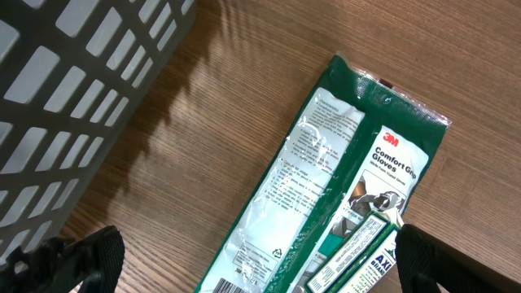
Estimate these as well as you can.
### How far is the green glove package at 350,163 beyond where the jaws currently end, along the gripper axis? Round it.
14 cm

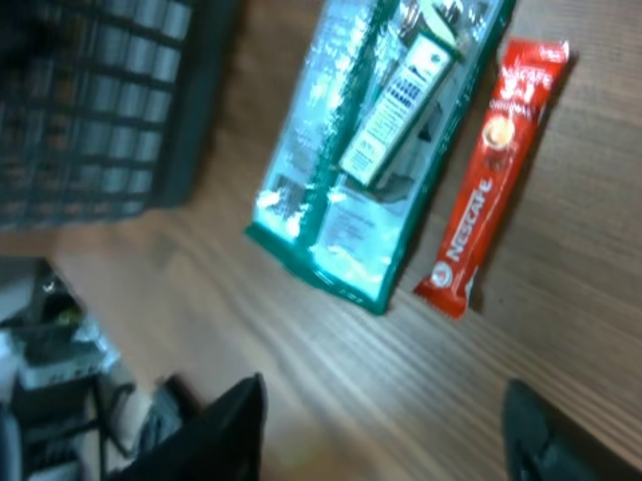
### How far is the packet at 538,59 beyond where the jaws currently end, along the gripper axis? Round it.
17 cm

